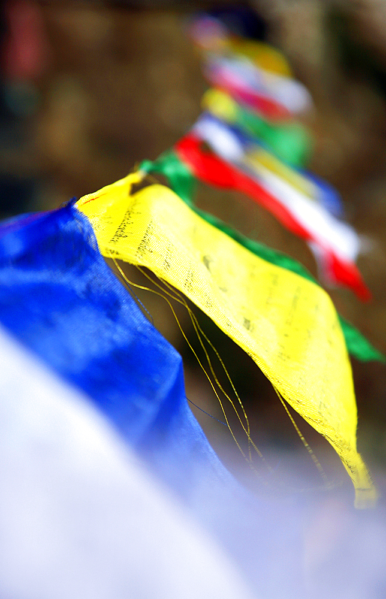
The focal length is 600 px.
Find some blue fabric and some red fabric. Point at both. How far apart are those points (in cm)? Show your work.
Blue fabric: pixel (252, 141), depth ≈ 79.2 cm
Red fabric: pixel (257, 192), depth ≈ 65.0 cm
Difference across the image ≈ 9.5 cm
Depth difference = 79.2 − 65.0 = 14.2 cm
Distance = √(difference across the image² + depth difference²) = √(9.5² + 14.2²) = 17.1 cm
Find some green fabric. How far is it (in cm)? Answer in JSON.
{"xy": [278, 136], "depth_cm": 98.9}
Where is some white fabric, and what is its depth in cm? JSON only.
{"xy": [282, 191], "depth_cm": 67.4}
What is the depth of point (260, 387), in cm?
79.4
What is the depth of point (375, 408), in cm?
82.7
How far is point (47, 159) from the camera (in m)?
1.239
